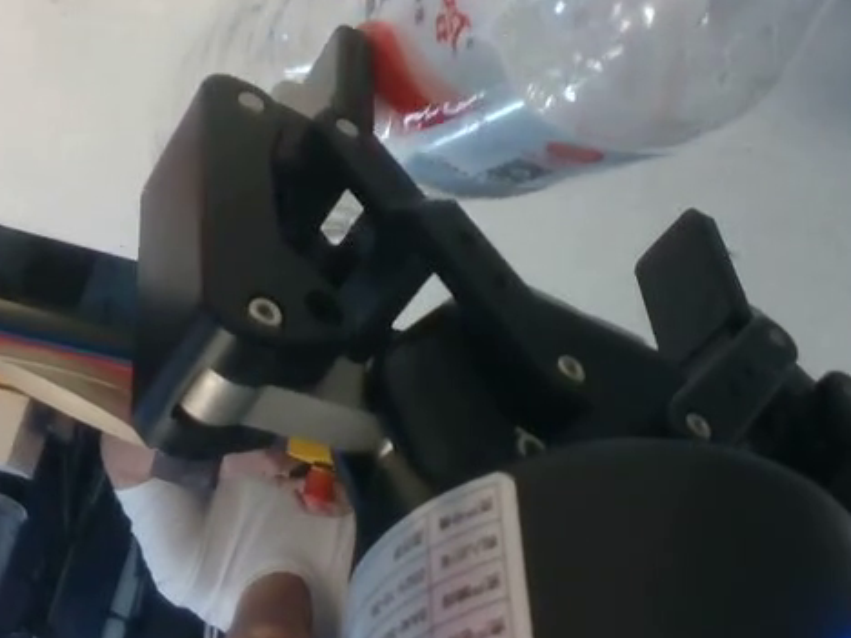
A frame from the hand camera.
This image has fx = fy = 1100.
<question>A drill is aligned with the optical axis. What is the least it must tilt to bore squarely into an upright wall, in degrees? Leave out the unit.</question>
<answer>17</answer>
